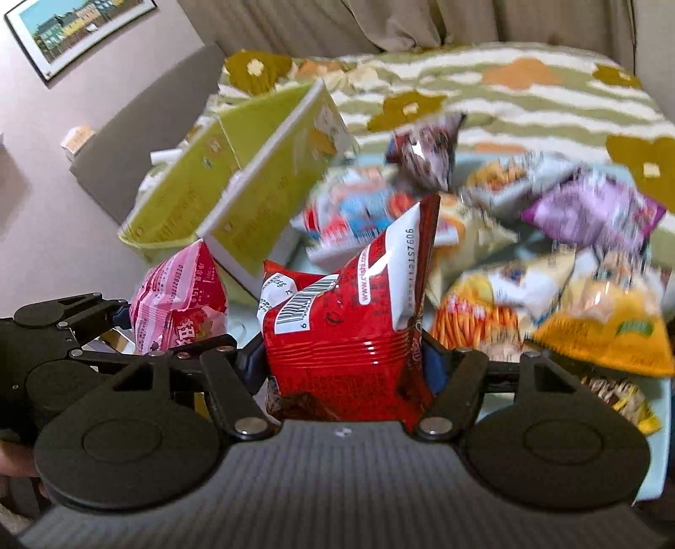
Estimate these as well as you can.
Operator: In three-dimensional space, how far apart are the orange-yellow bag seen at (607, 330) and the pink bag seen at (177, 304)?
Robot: 0.255 m
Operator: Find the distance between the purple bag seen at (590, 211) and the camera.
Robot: 0.208 m
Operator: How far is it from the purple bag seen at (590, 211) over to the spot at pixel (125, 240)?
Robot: 0.536 m
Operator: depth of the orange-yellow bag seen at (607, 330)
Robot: 0.135 m
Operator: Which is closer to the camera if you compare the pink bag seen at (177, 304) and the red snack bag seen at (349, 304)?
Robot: the red snack bag
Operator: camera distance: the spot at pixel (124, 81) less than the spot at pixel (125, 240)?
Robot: no
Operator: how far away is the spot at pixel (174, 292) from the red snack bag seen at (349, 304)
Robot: 0.114 m
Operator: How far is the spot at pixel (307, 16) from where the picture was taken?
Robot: 1.193 m
